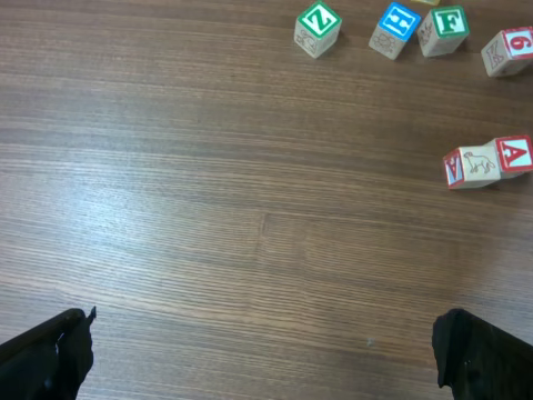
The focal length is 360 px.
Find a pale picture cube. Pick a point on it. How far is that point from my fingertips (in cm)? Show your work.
Where the fingertips would meet: pixel (266, 328), depth ≈ 9.5 cm
Pale picture cube: pixel (398, 23), depth ≈ 32.1 cm
Forward = object depth - fingertip depth = 32.1 - 9.5 = 22.6 cm
Right of the fingertips ≈ 11.6 cm
Down from the fingertips ≈ -19.2 cm
Straight-line distance = √(forward² + right² + down²) = √(22.6² + 11.6² + (-19.2)²) = 31.8 cm
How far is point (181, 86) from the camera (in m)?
0.342
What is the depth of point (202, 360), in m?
0.291
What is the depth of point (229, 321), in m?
0.297
